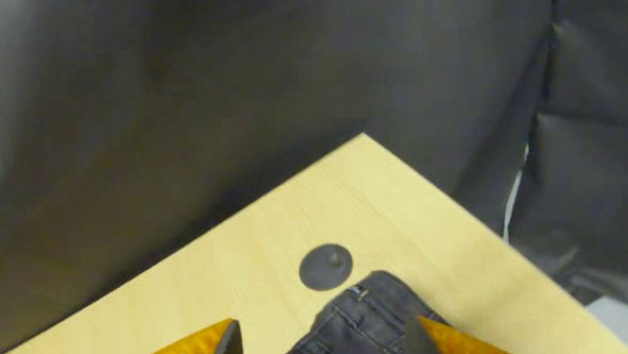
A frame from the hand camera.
Of the two, the spot at pixel (541, 214) and the grommet @ (325, 266), the farther is the spot at pixel (541, 214).
The direct distance between the spot at pixel (482, 56) and the grommet @ (325, 266) works out to 388mm.
Relative to the camera, the spot at pixel (133, 56) sits at a depth of 272mm.
